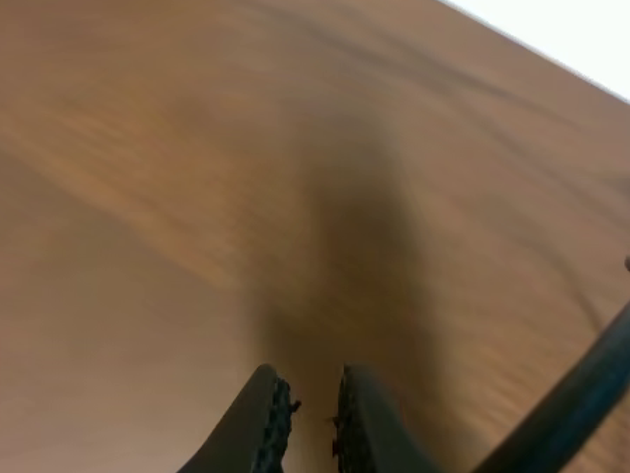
How far apart are the spot at (28, 410) and the spot at (498, 338) in real space, point to point?
Answer:
Roughly 11.2 in.
Can you tell how far the spot at (28, 410) is from the camera?
Answer:
Roughly 9.5 in.
The spot at (479, 221) is how far from the camera?
Answer:
Roughly 13.5 in.
What is the distance between the camera and the spot at (498, 338)?
Answer:
Roughly 12.0 in.
How much farther from the viewer is the spot at (320, 149) than the spot at (271, 340)?
Answer:
Roughly 2.6 in.
how far away is the spot at (205, 435) from the camera in this shot
Answer:
Roughly 9.9 in.
Compute the depth of the spot at (98, 354) in camera coordinates.
Answer:
Roughly 10.2 in.
